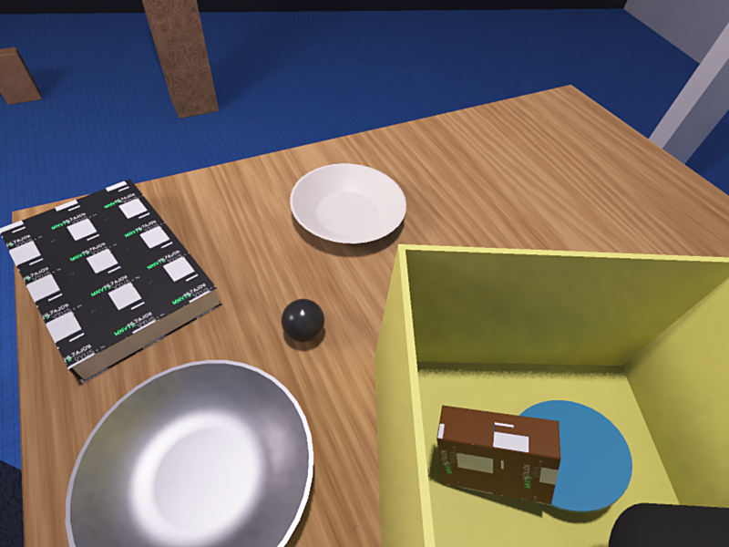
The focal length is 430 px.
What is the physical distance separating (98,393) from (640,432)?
49.8 centimetres

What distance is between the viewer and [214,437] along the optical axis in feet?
1.212

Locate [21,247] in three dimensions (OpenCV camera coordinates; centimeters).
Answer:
(-35.3, -2.7, 44.4)

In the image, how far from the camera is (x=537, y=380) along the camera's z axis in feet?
1.402

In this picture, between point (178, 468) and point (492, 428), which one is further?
point (178, 468)

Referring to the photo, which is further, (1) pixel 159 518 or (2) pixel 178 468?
(2) pixel 178 468

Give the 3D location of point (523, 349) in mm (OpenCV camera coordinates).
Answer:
(152, 73, 414)

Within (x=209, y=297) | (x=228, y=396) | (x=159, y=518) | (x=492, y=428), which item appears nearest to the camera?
(x=492, y=428)

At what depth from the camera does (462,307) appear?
1.163ft

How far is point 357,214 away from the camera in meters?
0.550

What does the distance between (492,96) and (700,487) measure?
253.2cm

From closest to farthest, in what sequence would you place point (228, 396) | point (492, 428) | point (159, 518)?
point (492, 428)
point (159, 518)
point (228, 396)

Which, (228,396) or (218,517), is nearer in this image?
(218,517)

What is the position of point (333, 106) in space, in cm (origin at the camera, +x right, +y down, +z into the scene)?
(-16.9, -89.9, 232.2)

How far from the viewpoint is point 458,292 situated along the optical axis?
0.337m

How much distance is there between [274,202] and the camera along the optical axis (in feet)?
1.830

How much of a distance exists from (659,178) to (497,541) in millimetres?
588

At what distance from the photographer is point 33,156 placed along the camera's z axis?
1.889 metres

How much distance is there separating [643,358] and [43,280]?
0.587 meters

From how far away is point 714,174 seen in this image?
2.209 m

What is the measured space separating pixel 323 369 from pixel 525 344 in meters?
0.193

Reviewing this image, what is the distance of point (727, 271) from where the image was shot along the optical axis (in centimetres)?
32.2

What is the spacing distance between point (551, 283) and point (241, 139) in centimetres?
200.4
